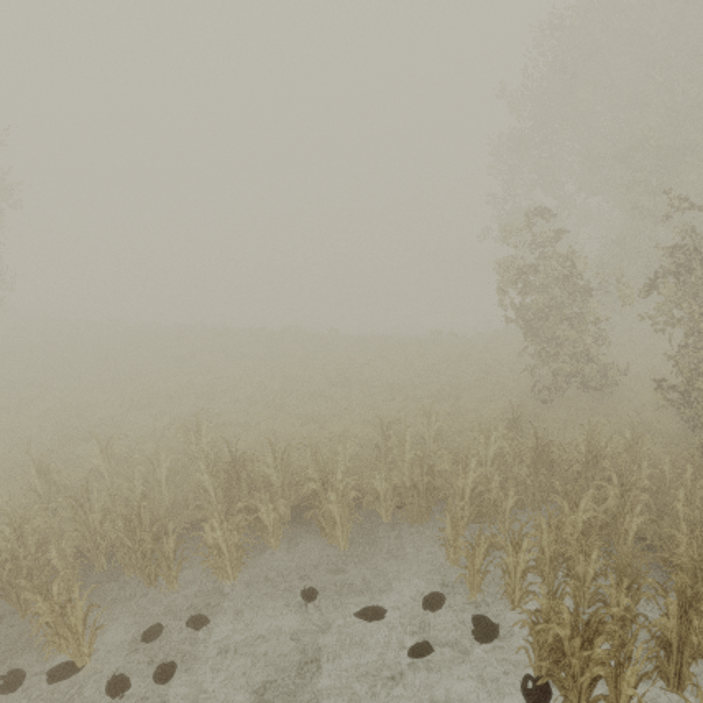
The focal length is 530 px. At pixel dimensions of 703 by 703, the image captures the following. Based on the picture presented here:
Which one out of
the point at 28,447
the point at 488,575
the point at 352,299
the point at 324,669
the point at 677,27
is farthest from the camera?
the point at 352,299

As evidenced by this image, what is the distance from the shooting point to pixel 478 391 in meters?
17.1

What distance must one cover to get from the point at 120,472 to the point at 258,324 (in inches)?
795

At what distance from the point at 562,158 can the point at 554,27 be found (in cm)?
597

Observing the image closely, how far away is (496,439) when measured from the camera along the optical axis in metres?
11.3

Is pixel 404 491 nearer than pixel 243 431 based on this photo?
Yes

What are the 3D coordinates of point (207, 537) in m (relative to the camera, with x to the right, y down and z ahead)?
(-2.46, 3.29, 9.50)

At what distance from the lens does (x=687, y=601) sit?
5.99m

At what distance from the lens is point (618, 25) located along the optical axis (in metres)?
21.4

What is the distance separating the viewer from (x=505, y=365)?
65.4 feet

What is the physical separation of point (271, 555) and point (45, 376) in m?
15.5

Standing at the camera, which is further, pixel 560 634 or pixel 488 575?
pixel 488 575

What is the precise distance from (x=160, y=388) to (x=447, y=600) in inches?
560

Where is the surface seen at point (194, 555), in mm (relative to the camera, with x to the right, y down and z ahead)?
(-2986, 4013, 10581)

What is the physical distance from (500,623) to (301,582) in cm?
359

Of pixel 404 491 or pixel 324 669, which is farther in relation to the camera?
pixel 404 491

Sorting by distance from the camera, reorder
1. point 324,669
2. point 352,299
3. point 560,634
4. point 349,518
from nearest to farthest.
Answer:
1. point 560,634
2. point 324,669
3. point 349,518
4. point 352,299

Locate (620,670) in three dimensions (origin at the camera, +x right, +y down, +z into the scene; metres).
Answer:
(3.09, 3.69, 5.56)

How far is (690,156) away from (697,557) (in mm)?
17295

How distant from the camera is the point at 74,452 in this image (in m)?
15.1

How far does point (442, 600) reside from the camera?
8.52 metres
